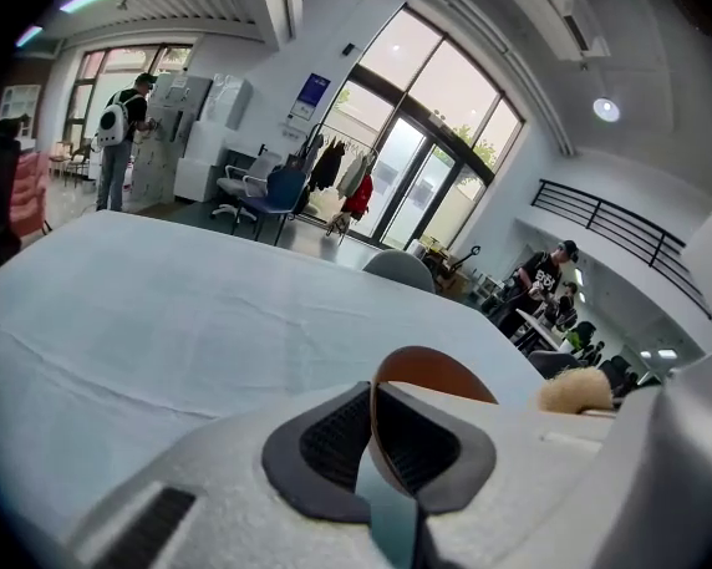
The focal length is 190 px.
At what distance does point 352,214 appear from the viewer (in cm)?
290.5

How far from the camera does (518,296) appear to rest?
1.532 m

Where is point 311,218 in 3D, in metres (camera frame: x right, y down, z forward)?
(-0.779, -1.152, 3.179)

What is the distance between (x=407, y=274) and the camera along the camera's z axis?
1.775 ft

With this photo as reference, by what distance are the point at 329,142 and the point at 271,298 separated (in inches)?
124.45

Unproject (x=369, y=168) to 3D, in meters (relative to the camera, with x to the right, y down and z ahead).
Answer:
(0.177, -1.793, 2.646)

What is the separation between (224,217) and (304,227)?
1219mm

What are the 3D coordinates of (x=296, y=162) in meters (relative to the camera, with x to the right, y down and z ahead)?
(-0.867, -1.740, 2.393)

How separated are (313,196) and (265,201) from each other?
55.28 inches

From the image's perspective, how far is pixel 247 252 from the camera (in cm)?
31.1

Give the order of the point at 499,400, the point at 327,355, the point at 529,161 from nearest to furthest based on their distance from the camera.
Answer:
the point at 327,355
the point at 499,400
the point at 529,161

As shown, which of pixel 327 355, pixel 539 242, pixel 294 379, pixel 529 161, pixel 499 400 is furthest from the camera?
pixel 539 242

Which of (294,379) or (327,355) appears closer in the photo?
(294,379)

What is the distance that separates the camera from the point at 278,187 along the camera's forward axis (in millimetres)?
1745

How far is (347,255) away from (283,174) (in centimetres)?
141.0

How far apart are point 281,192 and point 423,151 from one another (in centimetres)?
279.4

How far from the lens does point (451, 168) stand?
124.89 inches

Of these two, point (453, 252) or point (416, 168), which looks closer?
point (416, 168)

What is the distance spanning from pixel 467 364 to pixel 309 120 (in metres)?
3.249

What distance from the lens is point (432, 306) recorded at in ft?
1.556

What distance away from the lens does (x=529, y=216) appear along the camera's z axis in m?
3.312

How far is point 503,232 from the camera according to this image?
142.21 inches
